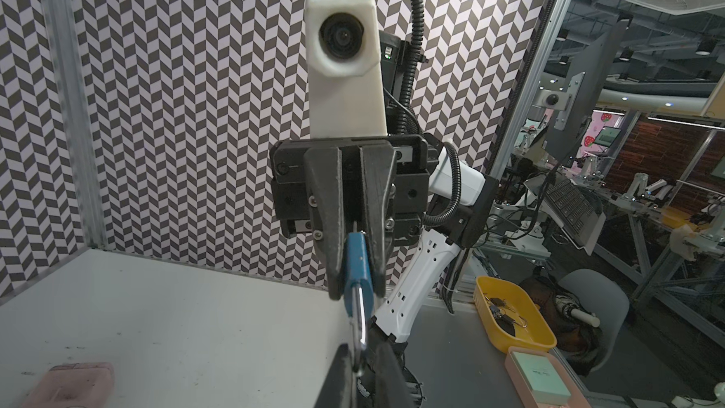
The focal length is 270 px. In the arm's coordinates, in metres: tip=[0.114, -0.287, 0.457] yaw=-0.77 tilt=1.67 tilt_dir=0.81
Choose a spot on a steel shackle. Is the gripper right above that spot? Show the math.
Steel shackle: at (358, 314)
Where the gripper would land: (359, 360)
Gap right in the picture ≈ -0.001 m
Gap up in the picture ≈ 0.006 m
Picture right, in the arm's axes = (cos(yaw), sin(yaw)) = (cos(-0.77), sin(-0.77)) = (0.718, -0.696)
Picture up, in the arm's axes = (-sin(yaw), cos(yaw)) = (0.696, 0.718)
Move = gap right · picture right + gap up · picture up = -0.001 · (0.718, -0.696) + 0.006 · (0.696, 0.718) = (0.003, 0.005) m
Target = tip + move = (0.114, -0.287) + (0.003, 0.005) = (0.117, -0.282) m
Distance to move = √(0.003² + 0.005²) = 0.006 m
Lined up (within 0.02 m)? 0.006 < 0.02, so yes
